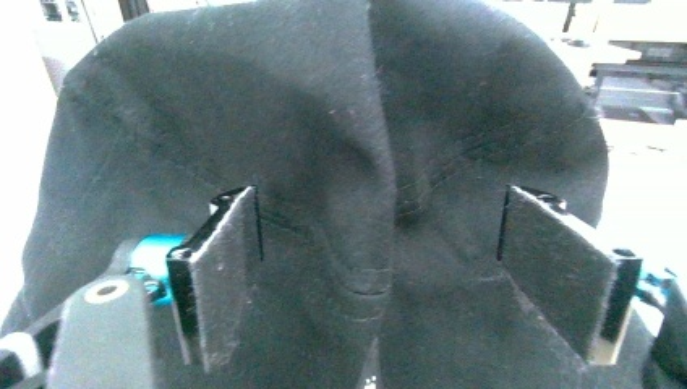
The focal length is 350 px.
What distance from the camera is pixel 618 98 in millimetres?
2253

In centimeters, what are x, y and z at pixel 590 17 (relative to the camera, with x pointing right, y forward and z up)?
(141.5, 200.0, 101.3)

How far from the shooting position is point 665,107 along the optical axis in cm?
221.3

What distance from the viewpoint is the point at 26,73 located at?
5.353 ft

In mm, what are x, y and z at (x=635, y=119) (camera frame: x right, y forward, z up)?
(1904, 2273, 487)

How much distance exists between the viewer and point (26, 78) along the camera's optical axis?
163.3 cm

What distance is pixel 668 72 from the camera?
6.838 feet

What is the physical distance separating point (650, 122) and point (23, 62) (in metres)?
3.500

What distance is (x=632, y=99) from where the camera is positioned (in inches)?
88.12

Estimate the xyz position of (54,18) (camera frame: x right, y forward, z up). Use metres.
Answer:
(-1.496, 1.812, 0.908)

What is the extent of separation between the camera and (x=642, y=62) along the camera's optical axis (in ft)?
6.832

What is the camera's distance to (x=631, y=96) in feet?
7.330

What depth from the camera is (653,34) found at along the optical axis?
1.947 meters
